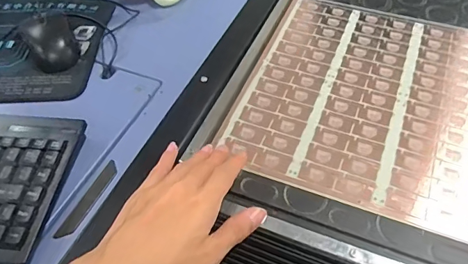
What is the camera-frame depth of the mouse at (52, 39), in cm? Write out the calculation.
Edge pixels: (35, 14), (66, 70)
Physical size parallel to the image plane ≈ 8.0 cm
Size in pixels = √((66 − 35)² + (70 − 14)²) = 64 px
Focal length ≈ 420 px
Distance from the camera = focal length × physical size / size in pixels = 420 × 8.0 / 64 = 52.5 cm
